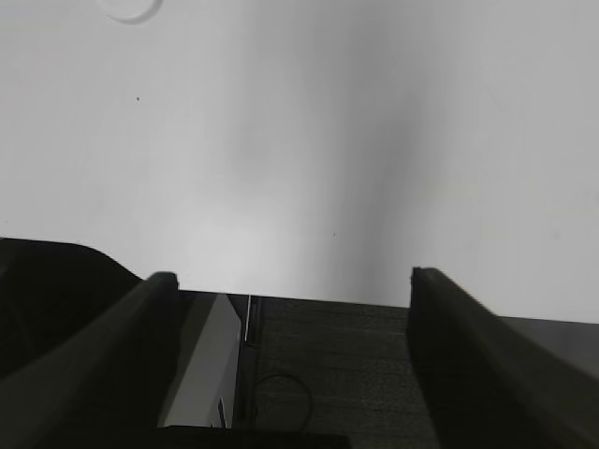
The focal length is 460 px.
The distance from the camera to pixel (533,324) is 0.334 m.
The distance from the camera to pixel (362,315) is 1.009 m.
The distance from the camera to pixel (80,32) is 0.264 m.
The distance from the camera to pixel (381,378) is 1.041 m.
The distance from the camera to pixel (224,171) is 0.280 m.
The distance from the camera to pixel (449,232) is 0.292 m.
